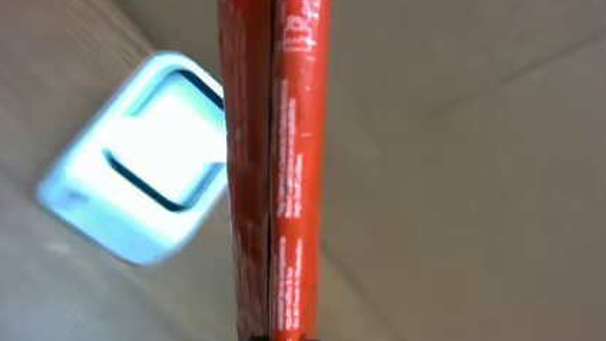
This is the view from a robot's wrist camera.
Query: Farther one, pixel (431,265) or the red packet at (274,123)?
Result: Pixel (431,265) is more distant.
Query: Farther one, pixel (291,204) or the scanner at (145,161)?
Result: The scanner at (145,161) is more distant.
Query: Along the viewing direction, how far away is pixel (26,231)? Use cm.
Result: That's 29.7cm.
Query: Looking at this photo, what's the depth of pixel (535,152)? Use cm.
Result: Close to 30.5cm.
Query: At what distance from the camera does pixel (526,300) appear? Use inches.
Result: 14.8in, roughly.
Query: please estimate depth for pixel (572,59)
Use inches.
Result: The depth is 10.4in.
